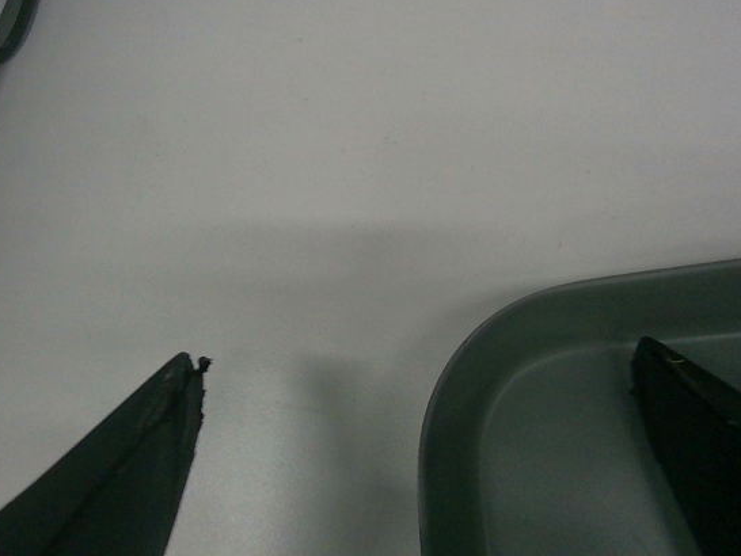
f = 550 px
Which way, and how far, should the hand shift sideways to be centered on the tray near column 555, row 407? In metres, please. 0.029 m to the right
